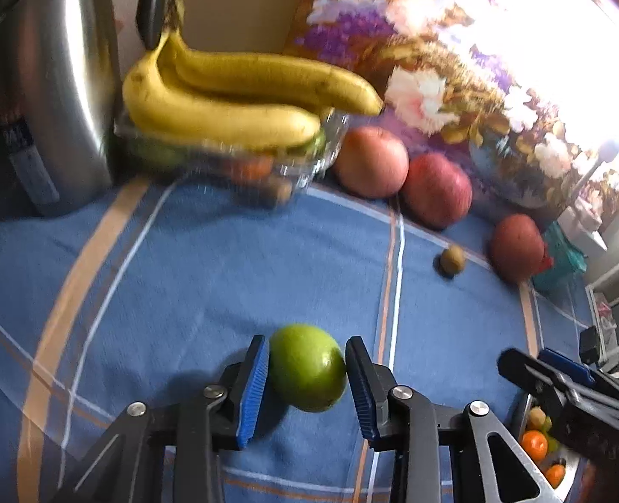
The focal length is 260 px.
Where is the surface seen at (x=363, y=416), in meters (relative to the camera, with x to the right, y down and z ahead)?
(0.018, 0.054, 0.073)

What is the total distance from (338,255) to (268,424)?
5.07 inches

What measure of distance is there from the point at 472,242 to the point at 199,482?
31.7cm

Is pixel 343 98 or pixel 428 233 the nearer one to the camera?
pixel 343 98

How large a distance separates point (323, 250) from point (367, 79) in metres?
0.18

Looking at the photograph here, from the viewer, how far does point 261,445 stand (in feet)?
0.38

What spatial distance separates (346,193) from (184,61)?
0.19 metres

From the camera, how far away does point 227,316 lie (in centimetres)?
15.3

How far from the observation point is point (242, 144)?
0.16 m

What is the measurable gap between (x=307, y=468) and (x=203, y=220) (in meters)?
0.18

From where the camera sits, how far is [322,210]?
219 mm

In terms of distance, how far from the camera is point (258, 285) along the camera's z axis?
0.555 ft

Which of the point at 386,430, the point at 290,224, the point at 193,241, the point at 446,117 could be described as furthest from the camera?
the point at 446,117

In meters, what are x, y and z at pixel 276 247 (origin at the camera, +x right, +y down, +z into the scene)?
(-0.024, -0.003, 0.189)

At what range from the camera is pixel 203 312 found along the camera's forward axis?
0.491 ft

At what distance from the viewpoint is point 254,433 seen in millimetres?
119

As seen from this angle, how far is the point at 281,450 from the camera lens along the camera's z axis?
11.8cm

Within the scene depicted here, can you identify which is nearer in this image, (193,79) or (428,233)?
(193,79)

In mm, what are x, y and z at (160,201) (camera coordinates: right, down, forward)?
(-118, -42, 183)

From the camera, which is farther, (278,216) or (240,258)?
(278,216)

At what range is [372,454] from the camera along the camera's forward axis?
0.416ft

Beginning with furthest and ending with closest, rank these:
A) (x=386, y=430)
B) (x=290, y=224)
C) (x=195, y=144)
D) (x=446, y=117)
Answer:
1. (x=446, y=117)
2. (x=290, y=224)
3. (x=195, y=144)
4. (x=386, y=430)

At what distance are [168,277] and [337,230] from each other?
0.439 ft
